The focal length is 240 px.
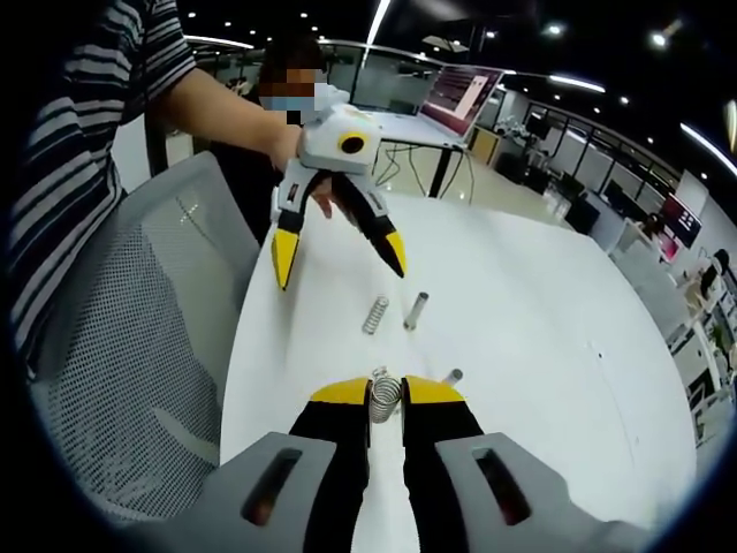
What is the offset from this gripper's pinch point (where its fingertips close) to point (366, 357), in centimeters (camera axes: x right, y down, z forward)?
(-1.6, 3.0, 13.0)

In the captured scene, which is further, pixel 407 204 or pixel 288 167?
pixel 407 204

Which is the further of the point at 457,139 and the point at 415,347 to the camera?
the point at 457,139

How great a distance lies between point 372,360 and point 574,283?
0.544 m

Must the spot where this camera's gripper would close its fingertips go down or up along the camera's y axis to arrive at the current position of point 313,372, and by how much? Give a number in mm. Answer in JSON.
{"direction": "down", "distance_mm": 40}

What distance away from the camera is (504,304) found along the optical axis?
1.183 feet

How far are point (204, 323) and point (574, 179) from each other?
537.4 centimetres

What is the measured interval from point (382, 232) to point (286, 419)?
212mm

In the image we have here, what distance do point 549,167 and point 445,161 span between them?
484.3 centimetres

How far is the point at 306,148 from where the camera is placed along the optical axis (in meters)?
0.202

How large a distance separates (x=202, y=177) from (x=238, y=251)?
0.398 feet

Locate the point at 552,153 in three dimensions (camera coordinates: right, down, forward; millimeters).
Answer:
(3606, -2477, 3644)

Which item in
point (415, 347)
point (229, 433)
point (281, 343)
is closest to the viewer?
point (229, 433)

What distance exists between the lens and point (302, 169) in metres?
0.220

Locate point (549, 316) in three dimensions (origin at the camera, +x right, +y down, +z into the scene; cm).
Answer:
(31.3, 7.8, 36.0)

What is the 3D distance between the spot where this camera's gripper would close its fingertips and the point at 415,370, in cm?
14.1

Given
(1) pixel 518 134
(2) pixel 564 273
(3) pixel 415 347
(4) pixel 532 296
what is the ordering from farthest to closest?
(1) pixel 518 134, (2) pixel 564 273, (4) pixel 532 296, (3) pixel 415 347

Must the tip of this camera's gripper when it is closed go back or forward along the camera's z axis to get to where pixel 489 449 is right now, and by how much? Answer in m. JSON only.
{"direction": "back", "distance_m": 0.077}

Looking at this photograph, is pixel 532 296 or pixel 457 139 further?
pixel 457 139

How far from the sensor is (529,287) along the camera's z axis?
16.19 inches

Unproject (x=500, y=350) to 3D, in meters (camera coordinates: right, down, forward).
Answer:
(0.166, 0.105, 0.290)

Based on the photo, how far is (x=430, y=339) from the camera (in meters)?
0.288

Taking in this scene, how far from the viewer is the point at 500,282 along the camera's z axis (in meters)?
0.401

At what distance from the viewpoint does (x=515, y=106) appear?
3730 mm

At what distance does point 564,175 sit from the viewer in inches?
137.32

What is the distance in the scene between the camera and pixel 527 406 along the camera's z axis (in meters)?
0.229

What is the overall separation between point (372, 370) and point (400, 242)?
0.460 feet
